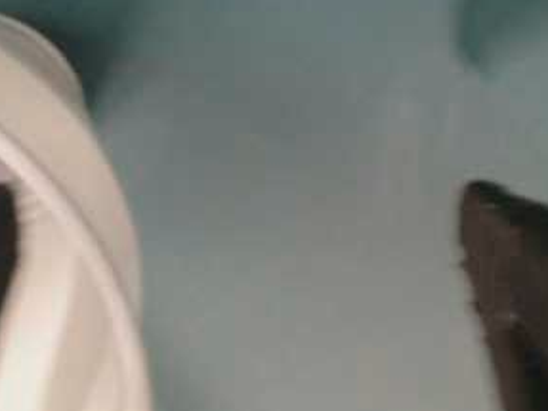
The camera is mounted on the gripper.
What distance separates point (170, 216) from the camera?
approx. 19.8 centimeters
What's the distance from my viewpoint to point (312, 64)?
approx. 18.6 centimeters
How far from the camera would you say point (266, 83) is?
approx. 18.8 centimeters
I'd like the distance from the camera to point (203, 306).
approx. 20.4 centimeters
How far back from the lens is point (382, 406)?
approx. 20.9 centimeters
